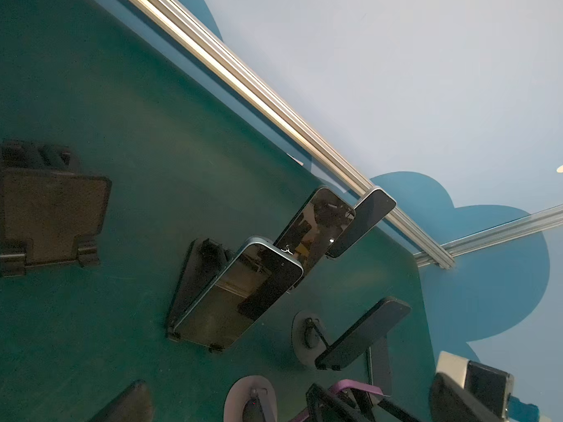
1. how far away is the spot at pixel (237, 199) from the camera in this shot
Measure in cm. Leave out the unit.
45.8
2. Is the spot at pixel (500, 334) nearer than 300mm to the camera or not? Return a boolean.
false
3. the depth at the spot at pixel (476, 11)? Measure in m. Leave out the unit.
0.401
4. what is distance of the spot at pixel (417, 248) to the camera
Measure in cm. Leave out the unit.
85.5
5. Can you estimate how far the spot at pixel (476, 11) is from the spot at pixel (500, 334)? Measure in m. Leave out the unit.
0.673
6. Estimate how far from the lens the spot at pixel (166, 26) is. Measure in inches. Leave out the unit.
15.4
